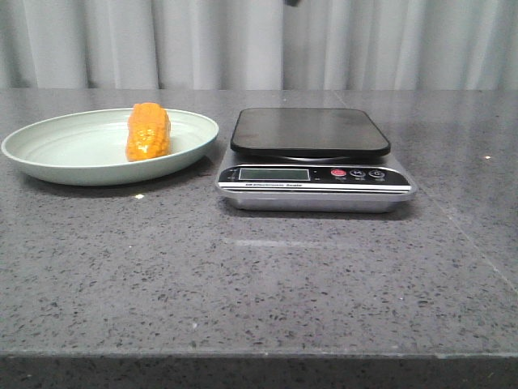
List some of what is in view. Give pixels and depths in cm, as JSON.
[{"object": "white pleated curtain", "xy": [45, 44], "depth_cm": 73.1}]
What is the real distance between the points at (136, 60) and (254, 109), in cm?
23.9
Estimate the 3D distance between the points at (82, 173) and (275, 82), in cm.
52.0
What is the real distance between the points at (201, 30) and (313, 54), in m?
0.229
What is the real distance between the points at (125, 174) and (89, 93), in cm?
56.4
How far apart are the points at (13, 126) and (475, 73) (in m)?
0.907
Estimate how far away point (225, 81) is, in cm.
81.7
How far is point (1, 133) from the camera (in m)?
0.797
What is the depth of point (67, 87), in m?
0.765
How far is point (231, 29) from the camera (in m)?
0.795
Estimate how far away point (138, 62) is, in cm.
74.4
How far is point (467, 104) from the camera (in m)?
0.769
